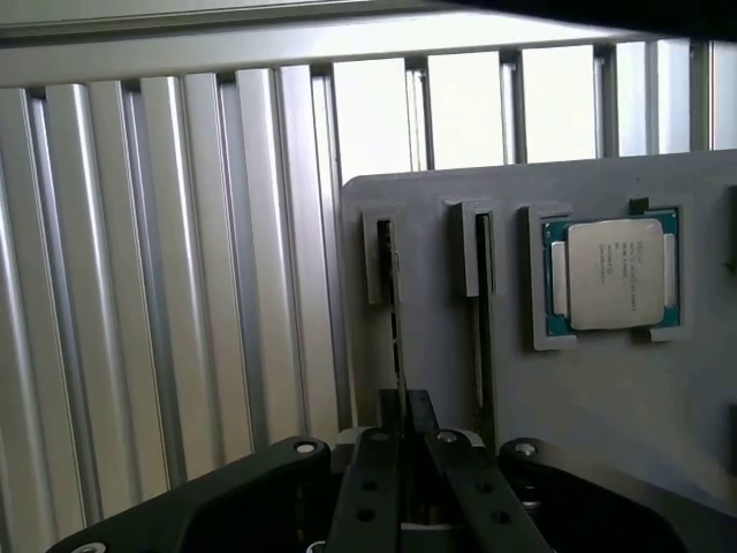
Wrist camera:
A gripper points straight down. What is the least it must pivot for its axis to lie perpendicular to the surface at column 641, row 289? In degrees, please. 2
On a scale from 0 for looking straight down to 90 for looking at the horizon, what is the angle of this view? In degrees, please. 3
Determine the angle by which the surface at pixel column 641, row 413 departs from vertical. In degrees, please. 89
